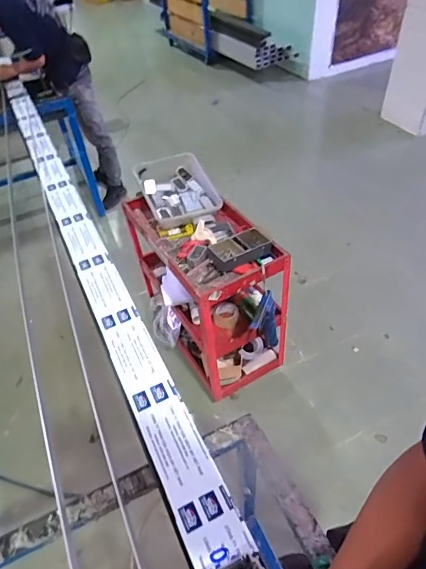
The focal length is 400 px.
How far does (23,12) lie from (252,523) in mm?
2424

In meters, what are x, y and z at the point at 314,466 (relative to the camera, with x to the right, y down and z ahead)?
(0.390, 0.706, 1.509)

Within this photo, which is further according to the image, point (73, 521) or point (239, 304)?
point (239, 304)

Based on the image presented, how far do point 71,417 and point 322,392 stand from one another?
3.628 ft

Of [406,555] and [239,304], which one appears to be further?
[239,304]

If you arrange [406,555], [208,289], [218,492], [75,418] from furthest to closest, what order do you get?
1. [75,418]
2. [208,289]
3. [218,492]
4. [406,555]

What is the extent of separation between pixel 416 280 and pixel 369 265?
0.823ft

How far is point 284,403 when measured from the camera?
5.427 ft

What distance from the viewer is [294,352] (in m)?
1.814

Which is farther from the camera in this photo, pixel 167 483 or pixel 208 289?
pixel 208 289

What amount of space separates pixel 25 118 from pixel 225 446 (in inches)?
68.84

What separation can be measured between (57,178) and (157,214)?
1.292ft

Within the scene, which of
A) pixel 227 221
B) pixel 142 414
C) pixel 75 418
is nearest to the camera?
pixel 142 414

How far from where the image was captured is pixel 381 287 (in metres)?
2.131

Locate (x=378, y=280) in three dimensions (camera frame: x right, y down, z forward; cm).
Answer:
(88.7, -0.9, 216.7)

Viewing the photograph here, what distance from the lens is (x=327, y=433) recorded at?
1.588m

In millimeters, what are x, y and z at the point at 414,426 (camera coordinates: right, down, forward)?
(798, 569, 1573)

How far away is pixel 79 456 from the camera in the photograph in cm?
157.2

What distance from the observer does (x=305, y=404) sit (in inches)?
64.92

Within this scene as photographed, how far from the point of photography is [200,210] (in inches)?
60.17

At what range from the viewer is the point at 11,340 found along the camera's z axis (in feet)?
6.711

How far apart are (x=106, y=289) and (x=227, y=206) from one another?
2.223ft

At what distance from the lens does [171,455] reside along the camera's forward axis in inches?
28.60
